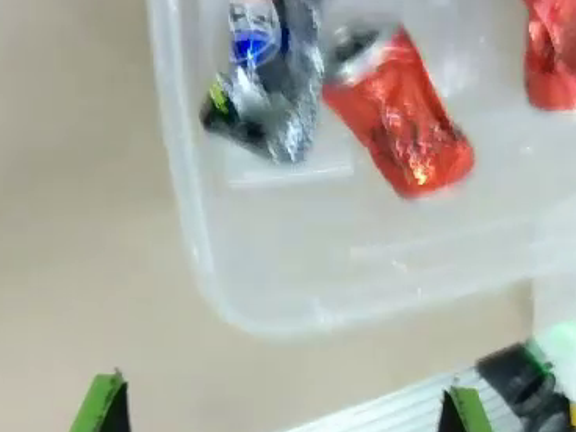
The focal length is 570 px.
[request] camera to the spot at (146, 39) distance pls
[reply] 35.1 cm.
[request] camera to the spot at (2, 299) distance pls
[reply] 38.4 cm.
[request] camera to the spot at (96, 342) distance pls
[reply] 42.2 cm.
